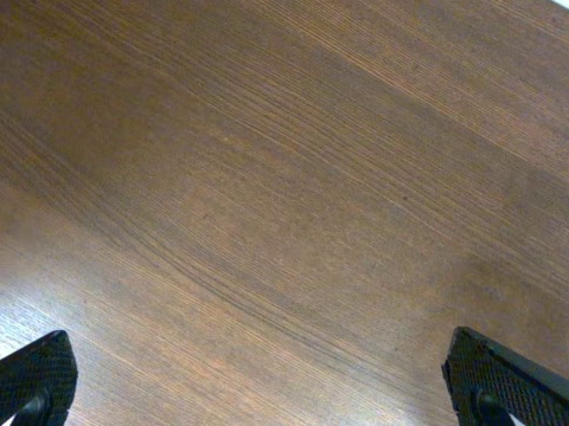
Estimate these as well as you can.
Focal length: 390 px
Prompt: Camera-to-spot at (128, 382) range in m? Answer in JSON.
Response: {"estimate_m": 0.382}

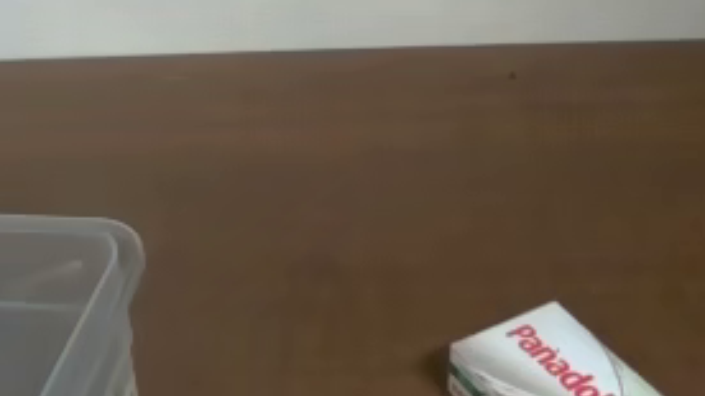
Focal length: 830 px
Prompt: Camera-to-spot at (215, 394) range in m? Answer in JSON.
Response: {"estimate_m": 0.337}

